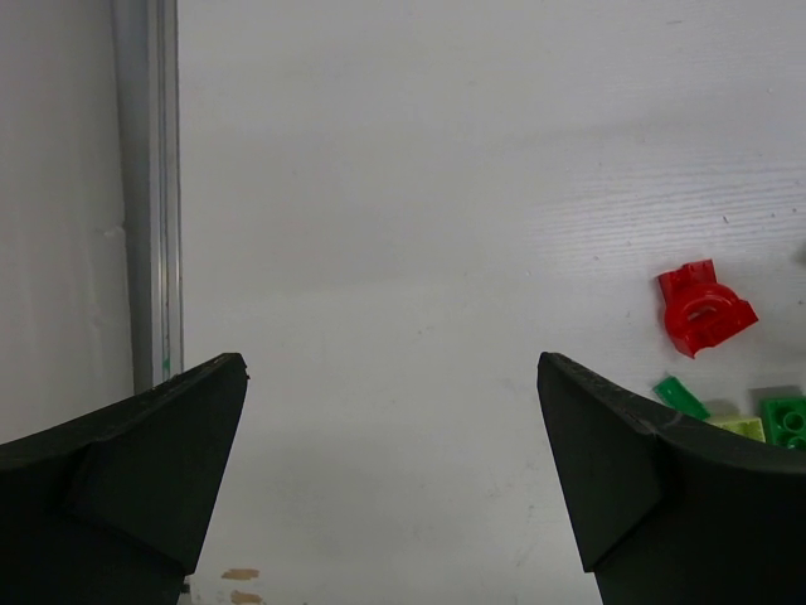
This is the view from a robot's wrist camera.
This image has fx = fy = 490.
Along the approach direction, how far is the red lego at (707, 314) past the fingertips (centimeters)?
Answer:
Only counting the approach direction, the red lego at (707, 314) is forward of the fingertip plane by 11.9 cm.
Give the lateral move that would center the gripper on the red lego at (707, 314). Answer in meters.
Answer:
The horizontal offset in the image from the tool tip to the red lego at (707, 314) is 0.205 m to the right.
